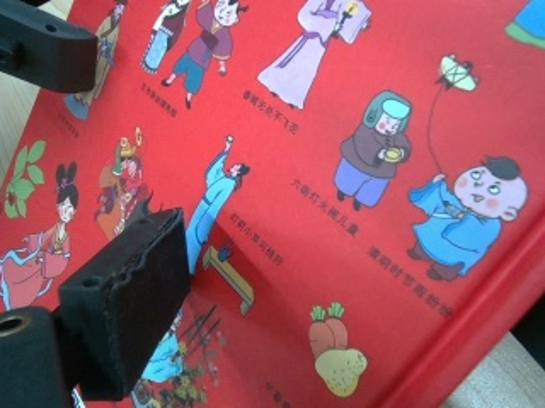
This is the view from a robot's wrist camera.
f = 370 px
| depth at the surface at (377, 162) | 6.9 centimetres |
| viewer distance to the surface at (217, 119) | 9.1 centimetres |
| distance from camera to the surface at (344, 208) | 7.2 centimetres |
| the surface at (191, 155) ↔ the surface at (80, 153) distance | 5.1 centimetres |
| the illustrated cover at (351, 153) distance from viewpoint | 7.2 centimetres |
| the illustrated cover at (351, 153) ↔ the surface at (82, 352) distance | 5.9 centimetres |
